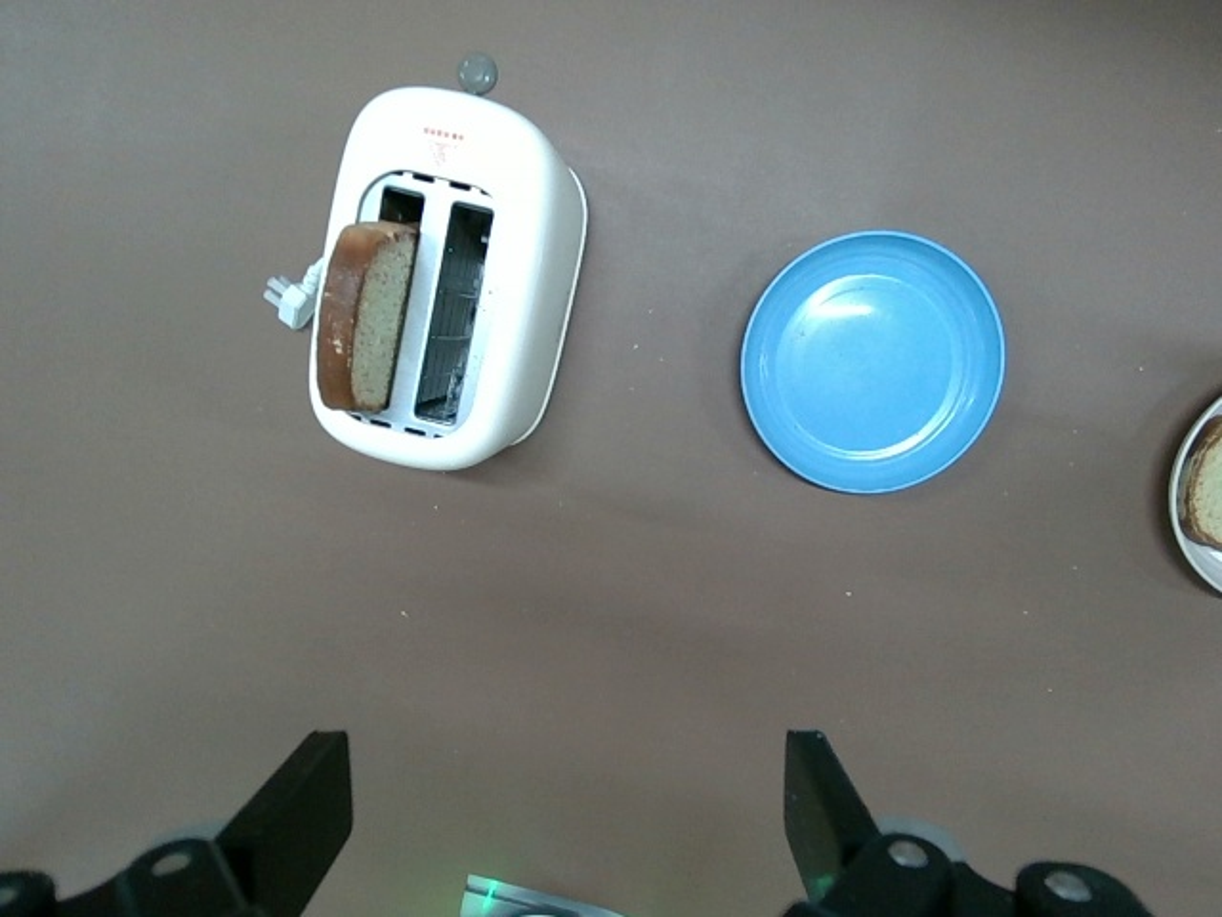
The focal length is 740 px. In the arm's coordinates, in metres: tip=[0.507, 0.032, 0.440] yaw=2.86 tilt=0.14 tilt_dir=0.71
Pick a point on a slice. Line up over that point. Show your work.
Slice: pixel (363, 306)
Going straight down, the gripper lands at: (645, 432)
Gap right in the picture: about -0.135 m
Gap up in the picture: about 0.101 m
Picture right, in the arm's axes = (cos(yaw), sin(yaw)) = (cos(2.86), sin(2.86)) = (-0.961, 0.278)
Picture up, in the arm's axes = (-sin(yaw), cos(yaw)) = (-0.278, -0.961)
Move = gap right * picture right + gap up * picture up = -0.135 * (-0.961, 0.278) + 0.101 * (-0.278, -0.961) = (0.102, -0.135) m
Goal = tip + move = (0.507, 0.032) + (0.102, -0.135) = (0.609, -0.103) m
Distance to move = sqrt(0.102^2 + (-0.135)^2) = 0.169 m
Lined up to begin with (within 0.02 m)? 0.169 >= 0.02, so no
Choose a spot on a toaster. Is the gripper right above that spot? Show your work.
Toaster: pixel (443, 161)
Going straight down, the gripper lands at: (645, 432)
Gap right in the picture: about -0.107 m
Gap up in the picture: about 0.182 m
Picture right, in the arm's axes = (cos(yaw), sin(yaw)) = (cos(2.86), sin(2.86)) = (-0.961, 0.278)
Picture up, in the arm's axes = (-sin(yaw), cos(yaw)) = (-0.278, -0.961)
Move = gap right * picture right + gap up * picture up = -0.107 * (-0.961, 0.278) + 0.182 * (-0.278, -0.961) = (0.052, -0.205) m
Goal = tip + move = (0.507, 0.032) + (0.052, -0.205) = (0.559, -0.173) m
Distance to move = sqrt(0.052^2 + (-0.205)^2) = 0.211 m
Lined up (within 0.02 m)? 0.211 >= 0.02, so no
